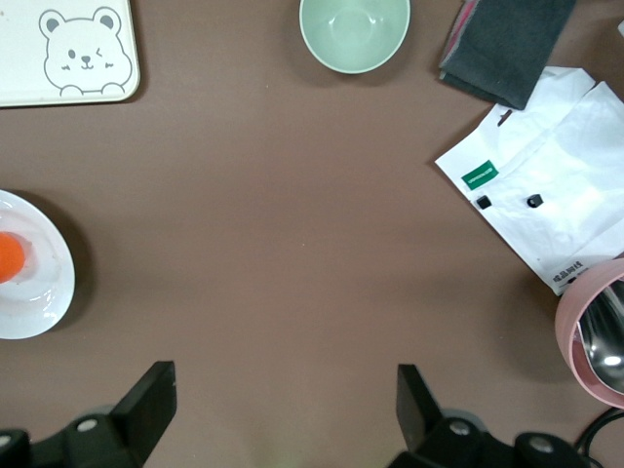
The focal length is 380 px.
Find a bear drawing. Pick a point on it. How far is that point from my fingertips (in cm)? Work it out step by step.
Where the fingertips would meet: at (289, 372), depth ~ 16.4 cm
Bear drawing: at (88, 60), depth ~ 48.0 cm
Ahead = object depth - fingertip depth = 48.0 - 16.4 = 31.6 cm
Right of the fingertips ~ -28.0 cm
Down from the fingertips ~ -28.4 cm
Total distance = sqrt(ahead**2 + right**2 + down**2) = sqrt(31.6**2 + (-28.0)**2 + (-28.4)**2) = 50.9 cm
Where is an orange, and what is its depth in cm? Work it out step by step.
Position in the image: (12, 253)
Edge pixels: (12, 237), (12, 277)
Apparent size = 277 - 237 = 40 px
Real size ~ 5.6 cm
Distance from the camera = focal length * real size / apparent size = 380 * 5.6 / 40 = 53.2 cm
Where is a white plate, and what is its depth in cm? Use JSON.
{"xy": [35, 299], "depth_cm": 56.0}
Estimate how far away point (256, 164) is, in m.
0.507
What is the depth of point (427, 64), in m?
0.467
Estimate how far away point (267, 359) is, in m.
0.581
